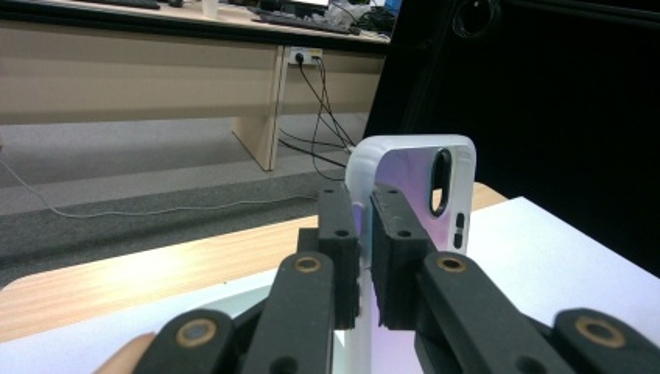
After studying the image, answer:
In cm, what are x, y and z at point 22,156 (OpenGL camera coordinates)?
(-142.8, 14.2, -156.3)

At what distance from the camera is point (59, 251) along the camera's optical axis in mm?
1167

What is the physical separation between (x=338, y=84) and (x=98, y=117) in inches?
42.44

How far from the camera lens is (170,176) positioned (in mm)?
1652

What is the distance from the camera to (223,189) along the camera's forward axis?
65.01 inches

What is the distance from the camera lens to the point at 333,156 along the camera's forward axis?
84.39 inches

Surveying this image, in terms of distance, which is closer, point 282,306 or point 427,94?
point 282,306

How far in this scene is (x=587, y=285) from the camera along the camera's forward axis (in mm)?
476

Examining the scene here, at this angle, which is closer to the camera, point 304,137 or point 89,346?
point 89,346

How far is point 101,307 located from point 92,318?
0.03m

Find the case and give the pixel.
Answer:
(413, 167)

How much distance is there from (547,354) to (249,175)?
1805mm

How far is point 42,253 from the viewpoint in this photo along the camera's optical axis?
1.15 m

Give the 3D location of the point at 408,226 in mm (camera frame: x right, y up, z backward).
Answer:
(20, -10, -84)

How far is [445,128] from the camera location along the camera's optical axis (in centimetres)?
143.1

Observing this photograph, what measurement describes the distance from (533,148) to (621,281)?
76.3 centimetres

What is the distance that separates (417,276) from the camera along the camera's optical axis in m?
0.08

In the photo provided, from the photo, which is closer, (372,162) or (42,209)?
(372,162)
